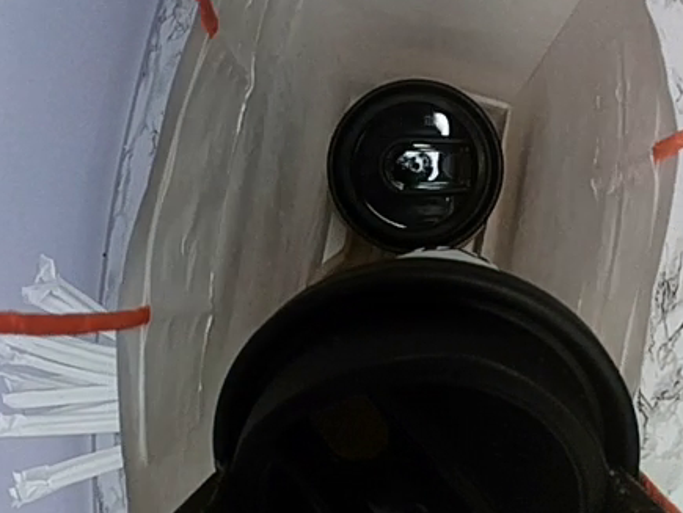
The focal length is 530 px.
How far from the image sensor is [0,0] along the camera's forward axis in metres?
0.51

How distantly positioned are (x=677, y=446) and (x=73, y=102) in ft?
2.43

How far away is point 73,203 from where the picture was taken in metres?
0.65

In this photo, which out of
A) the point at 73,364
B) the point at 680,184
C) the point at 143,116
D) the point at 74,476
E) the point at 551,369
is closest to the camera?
the point at 551,369

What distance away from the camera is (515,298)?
86 millimetres

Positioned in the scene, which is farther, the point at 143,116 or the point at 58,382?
the point at 143,116

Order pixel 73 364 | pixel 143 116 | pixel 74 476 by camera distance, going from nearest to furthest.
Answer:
pixel 74 476 < pixel 73 364 < pixel 143 116

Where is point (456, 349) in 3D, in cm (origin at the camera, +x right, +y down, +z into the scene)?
(1.7, 1.4, 7.9)

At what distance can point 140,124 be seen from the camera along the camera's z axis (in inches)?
25.50

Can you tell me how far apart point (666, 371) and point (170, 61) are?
63.3cm

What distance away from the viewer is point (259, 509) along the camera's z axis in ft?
0.29

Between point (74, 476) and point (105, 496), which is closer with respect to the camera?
point (74, 476)

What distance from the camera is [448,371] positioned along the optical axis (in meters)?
0.08

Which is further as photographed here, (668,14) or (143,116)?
(143,116)

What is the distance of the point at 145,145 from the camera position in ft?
2.08

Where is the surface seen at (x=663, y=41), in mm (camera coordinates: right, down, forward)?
(219, -148, 296)

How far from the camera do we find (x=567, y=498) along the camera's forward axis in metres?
0.08

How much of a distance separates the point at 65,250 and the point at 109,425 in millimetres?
354

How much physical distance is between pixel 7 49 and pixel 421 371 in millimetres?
682

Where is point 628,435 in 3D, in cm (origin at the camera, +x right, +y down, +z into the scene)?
(5.1, 3.4, 8.3)

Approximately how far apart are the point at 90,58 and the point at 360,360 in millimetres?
708

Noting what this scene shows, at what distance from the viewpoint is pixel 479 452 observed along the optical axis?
82 mm

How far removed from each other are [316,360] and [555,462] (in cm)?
4.2
